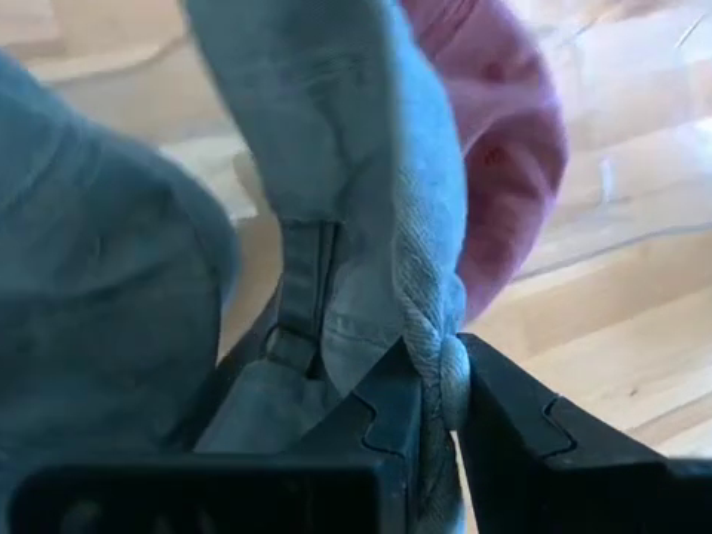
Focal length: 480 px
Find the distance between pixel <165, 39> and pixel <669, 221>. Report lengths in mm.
422 millimetres
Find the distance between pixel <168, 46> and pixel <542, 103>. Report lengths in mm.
234 millimetres
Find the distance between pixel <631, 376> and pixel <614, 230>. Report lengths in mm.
129 millimetres
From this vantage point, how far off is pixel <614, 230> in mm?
395 millimetres
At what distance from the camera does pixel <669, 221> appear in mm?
409 millimetres
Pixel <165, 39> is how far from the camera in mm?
305 millimetres
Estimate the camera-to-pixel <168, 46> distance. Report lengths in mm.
306 millimetres
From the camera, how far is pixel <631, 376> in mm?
408 millimetres
